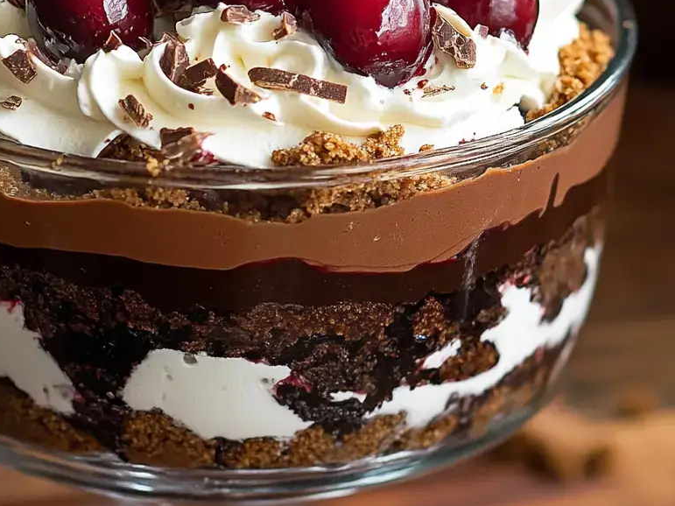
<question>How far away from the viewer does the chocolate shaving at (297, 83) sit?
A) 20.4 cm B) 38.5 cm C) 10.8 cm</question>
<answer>B</answer>
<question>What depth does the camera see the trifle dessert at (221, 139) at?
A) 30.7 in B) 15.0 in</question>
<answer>B</answer>
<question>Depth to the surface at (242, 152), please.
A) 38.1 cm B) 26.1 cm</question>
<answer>A</answer>
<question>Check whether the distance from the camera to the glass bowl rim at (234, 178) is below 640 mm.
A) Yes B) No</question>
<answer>A</answer>
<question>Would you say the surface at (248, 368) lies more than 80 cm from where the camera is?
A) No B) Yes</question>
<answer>A</answer>
